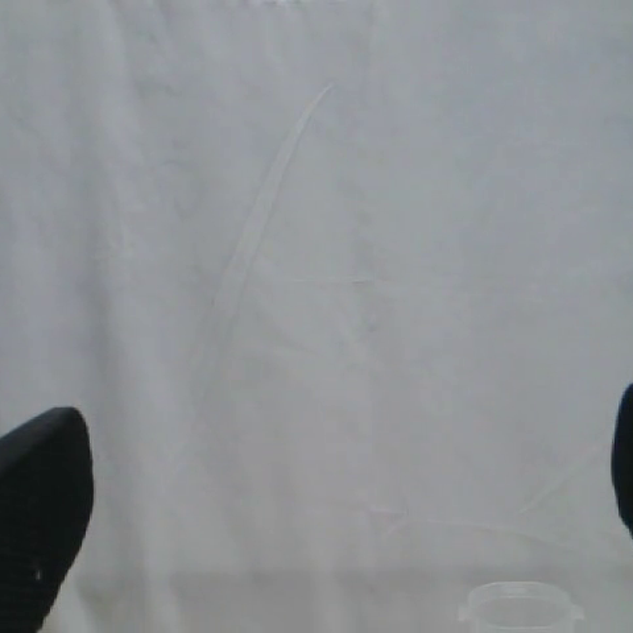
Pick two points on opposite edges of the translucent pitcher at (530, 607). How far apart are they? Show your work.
True size ≈ 8.8 cm
Edges: (463, 607), (578, 607)
Size in pixels = 578 - 463 = 115 px
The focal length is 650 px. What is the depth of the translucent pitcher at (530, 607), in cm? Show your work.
Distance = focal length * true size / size in pixels = 650 * 8.8 / 115 = 49.7 cm
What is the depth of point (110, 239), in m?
0.824
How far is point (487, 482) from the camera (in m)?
0.702
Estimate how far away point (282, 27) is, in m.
0.777
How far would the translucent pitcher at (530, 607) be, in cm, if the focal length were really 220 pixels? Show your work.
Distance = focal length * true size / size in pixels = 220 * 8.8 / 115 = 16.8 cm
